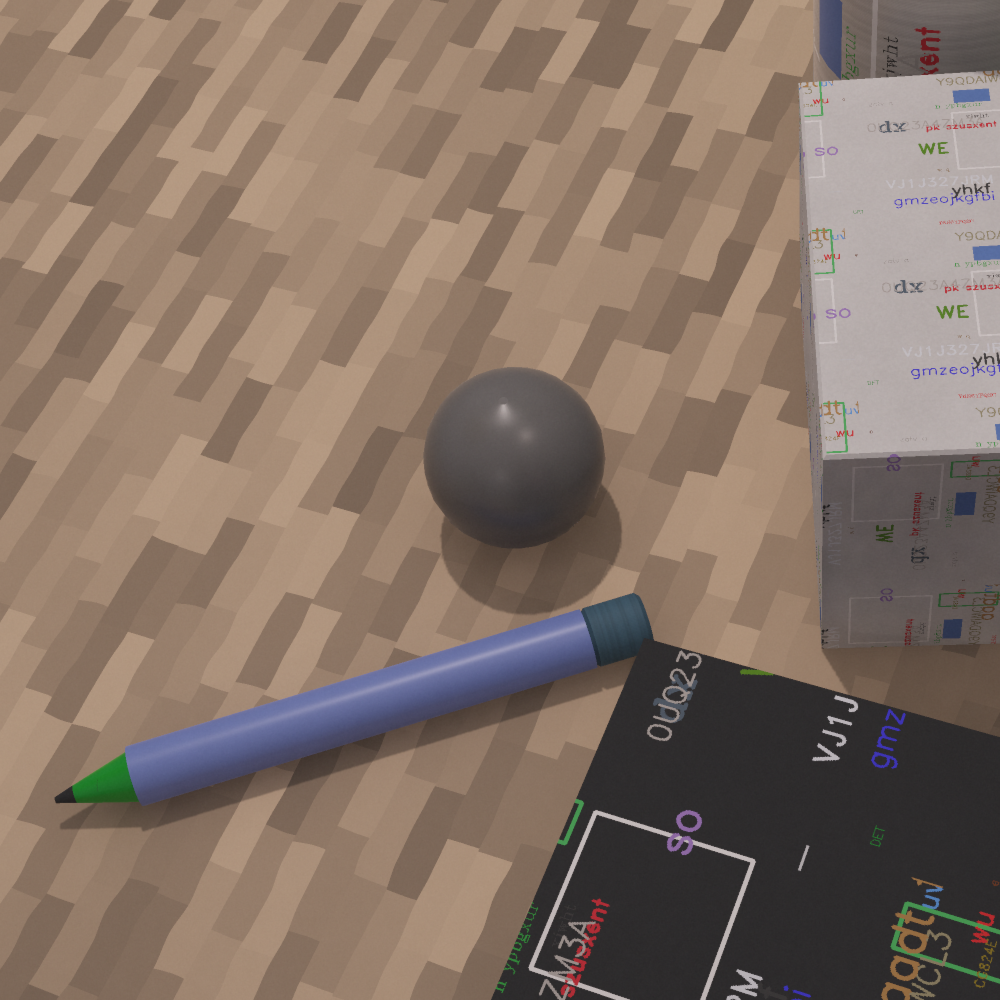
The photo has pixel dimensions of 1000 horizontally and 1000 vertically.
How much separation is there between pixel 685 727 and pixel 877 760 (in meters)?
0.04

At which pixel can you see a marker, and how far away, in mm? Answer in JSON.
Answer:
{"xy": [368, 704], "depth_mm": 485}

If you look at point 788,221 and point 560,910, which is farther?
point 788,221

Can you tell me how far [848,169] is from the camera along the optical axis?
0.48 metres

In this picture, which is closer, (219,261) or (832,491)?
(832,491)

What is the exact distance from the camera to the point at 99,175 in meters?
0.62

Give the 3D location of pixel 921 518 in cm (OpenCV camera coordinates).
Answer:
(9.2, 0.4, 44.9)

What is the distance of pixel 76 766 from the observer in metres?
0.50

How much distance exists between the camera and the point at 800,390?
542 millimetres

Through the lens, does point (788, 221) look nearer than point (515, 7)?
Yes

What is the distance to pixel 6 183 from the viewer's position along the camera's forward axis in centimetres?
62.7

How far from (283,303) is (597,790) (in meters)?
0.20

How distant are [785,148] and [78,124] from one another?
0.718 feet

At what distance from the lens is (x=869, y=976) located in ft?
1.38

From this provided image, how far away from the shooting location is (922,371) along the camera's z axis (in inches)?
17.44

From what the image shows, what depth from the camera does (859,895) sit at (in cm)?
43.2

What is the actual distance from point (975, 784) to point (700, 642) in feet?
0.27

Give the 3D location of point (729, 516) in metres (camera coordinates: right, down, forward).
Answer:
(0.058, 0.004, 0.521)
